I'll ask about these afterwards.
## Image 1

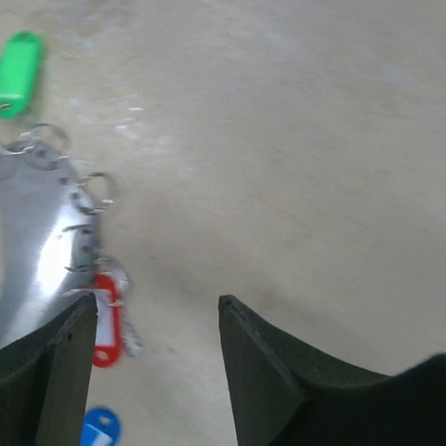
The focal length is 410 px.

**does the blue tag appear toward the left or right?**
left

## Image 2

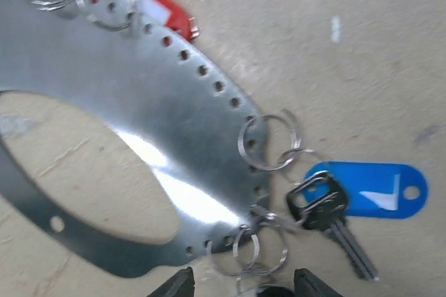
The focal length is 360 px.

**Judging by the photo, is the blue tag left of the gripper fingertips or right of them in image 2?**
right

